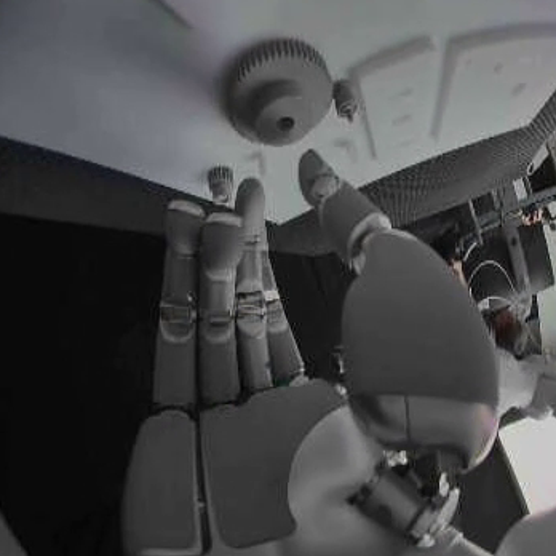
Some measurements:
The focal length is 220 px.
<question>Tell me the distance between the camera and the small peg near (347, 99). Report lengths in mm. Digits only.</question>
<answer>103</answer>
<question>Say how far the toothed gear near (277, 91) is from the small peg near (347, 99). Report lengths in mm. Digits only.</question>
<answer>45</answer>
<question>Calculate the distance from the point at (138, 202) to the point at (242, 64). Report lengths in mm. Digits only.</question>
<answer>154</answer>
